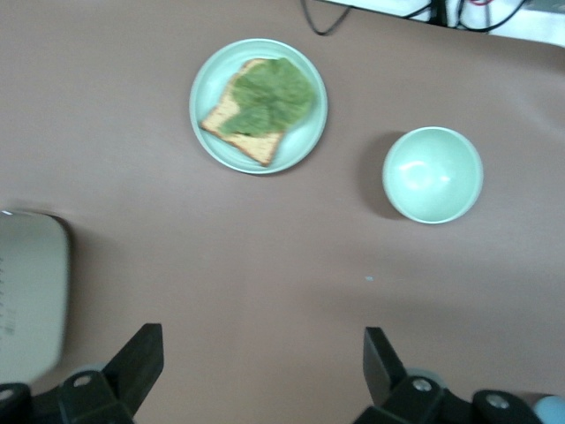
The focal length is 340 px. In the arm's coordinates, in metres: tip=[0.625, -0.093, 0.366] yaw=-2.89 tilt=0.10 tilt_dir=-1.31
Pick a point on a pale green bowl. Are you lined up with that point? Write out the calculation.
Pale green bowl: at (433, 170)
Going straight down, the gripper lands at: (280, 258)
Offset right in the image ≈ 0.236 m
Offset up in the image ≈ 0.130 m
Image right, in the arm's axes = (cos(yaw), sin(yaw)) = (cos(-2.89), sin(-2.89)) = (-0.969, -0.249)
Image up, in the arm's axes = (-sin(yaw), cos(yaw)) = (0.249, -0.969)
Move = offset right × image right + offset up × image up = 0.236 × (-0.969, -0.249) + 0.130 × (0.249, -0.969) = (-0.196, -0.185) m
New position = tip + move = (0.625, -0.093) + (-0.196, -0.185) = (0.429, -0.278) m
Distance to move = √((-0.196)² + (-0.185)²) = 0.270 m
Lined up (within 0.02 m)? 0.270 ≥ 0.02, so no
